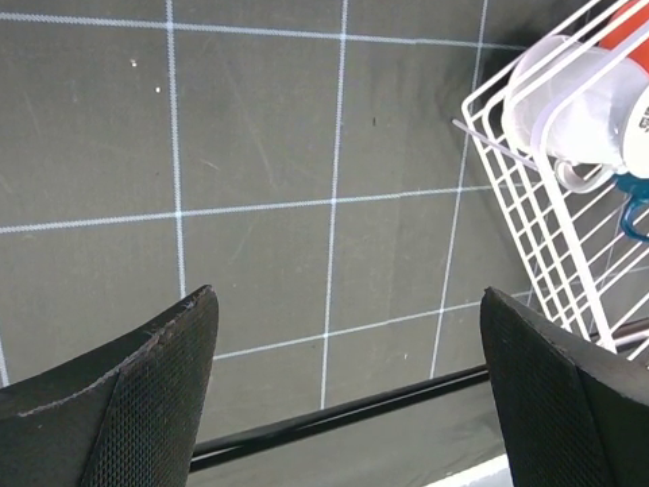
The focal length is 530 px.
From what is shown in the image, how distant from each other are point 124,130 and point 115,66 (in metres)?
0.03

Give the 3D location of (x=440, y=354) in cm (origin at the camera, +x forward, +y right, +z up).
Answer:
(47.3, 10.5, -10.0)

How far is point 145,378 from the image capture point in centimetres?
9.8

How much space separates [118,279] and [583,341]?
29.0 cm

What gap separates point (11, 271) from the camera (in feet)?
1.00

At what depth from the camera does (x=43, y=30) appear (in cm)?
26.9

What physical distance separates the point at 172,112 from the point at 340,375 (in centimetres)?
24.3

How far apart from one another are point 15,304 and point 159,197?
0.10 m

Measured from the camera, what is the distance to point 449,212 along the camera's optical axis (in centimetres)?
41.7

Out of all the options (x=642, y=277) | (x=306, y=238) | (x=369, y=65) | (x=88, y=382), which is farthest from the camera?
(x=642, y=277)

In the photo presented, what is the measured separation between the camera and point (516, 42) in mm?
384

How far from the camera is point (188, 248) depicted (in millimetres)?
341

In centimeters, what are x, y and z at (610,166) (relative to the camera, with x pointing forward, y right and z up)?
(32.5, 18.3, 4.9)

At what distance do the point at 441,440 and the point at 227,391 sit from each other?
23.5 centimetres

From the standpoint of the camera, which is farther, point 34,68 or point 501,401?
point 34,68

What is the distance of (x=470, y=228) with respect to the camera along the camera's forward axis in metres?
0.43

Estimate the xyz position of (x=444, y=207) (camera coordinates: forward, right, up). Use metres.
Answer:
(0.413, 0.095, 0.029)

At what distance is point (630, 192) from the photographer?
1.434ft

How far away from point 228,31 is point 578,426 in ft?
0.93

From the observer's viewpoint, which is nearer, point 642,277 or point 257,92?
point 257,92

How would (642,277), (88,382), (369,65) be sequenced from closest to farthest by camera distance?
(88,382) → (369,65) → (642,277)

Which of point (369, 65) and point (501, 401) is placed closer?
point (501, 401)

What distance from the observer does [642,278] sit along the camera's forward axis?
56.3cm
